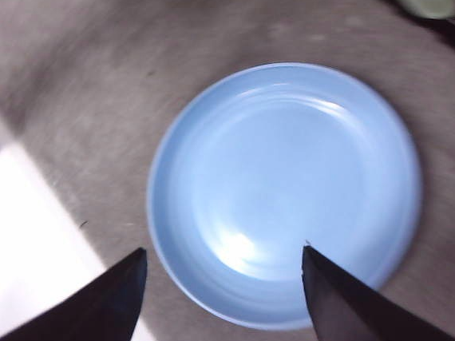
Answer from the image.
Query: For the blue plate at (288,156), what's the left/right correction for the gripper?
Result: Right: 5.2cm.
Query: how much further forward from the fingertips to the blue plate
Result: 16.7cm.
